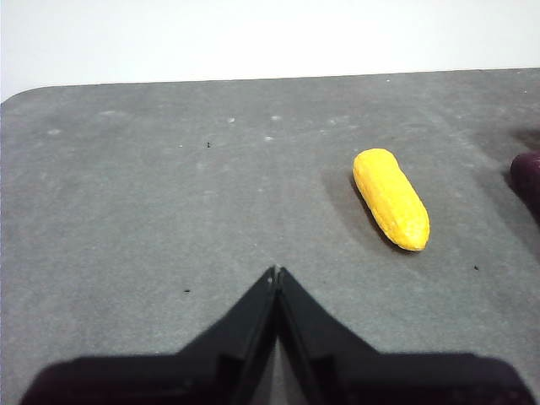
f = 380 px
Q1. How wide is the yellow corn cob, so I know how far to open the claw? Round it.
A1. 4 cm

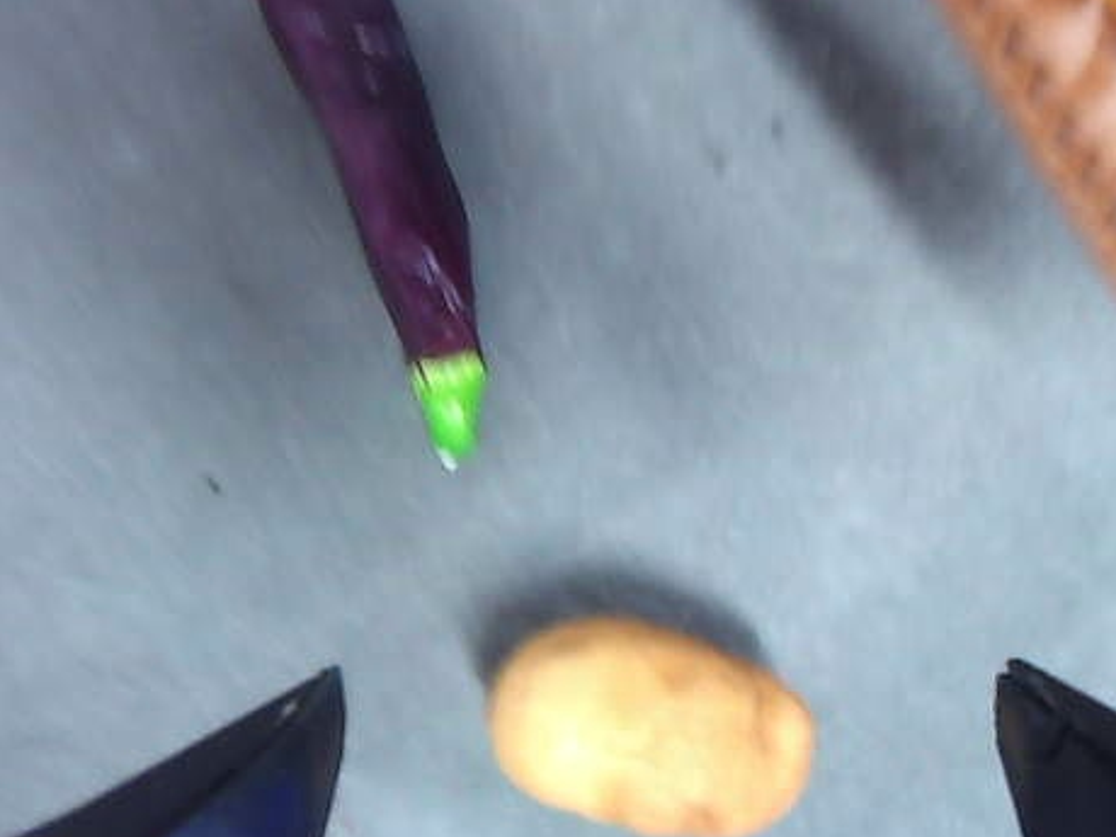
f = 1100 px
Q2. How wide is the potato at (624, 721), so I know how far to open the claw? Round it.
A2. 5 cm

